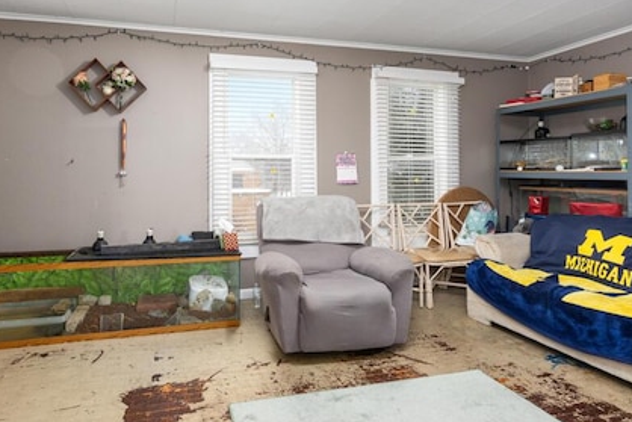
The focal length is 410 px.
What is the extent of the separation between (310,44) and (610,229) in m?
2.81

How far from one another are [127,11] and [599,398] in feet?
13.0

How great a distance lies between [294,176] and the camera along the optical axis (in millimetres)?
3945

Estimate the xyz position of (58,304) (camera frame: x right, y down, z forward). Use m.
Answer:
(-1.87, 0.68, 2.74)

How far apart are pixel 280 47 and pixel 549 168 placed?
9.54 feet

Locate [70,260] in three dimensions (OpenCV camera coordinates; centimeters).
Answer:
(-179, 36, 275)

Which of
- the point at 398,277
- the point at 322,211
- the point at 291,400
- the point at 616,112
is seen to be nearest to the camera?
the point at 291,400

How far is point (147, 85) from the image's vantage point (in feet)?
11.0

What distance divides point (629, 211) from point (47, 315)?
4.54 m

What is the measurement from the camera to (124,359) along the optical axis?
255 cm

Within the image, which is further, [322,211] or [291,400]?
[322,211]

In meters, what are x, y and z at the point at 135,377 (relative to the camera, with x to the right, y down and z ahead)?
(-1.08, 0.98, 2.33)

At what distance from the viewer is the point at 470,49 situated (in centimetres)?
447

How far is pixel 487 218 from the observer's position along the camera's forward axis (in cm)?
426

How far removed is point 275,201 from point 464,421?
1922 mm

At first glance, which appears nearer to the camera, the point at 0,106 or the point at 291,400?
the point at 291,400

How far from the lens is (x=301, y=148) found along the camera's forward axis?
155 inches

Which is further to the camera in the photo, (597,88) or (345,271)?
(597,88)

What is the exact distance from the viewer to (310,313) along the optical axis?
2571mm

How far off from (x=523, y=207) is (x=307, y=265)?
298 cm

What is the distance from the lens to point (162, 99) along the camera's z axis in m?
3.43

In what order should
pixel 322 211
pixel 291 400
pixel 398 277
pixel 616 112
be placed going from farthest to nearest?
pixel 616 112 > pixel 322 211 > pixel 398 277 > pixel 291 400

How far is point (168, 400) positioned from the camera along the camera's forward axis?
6.97 ft
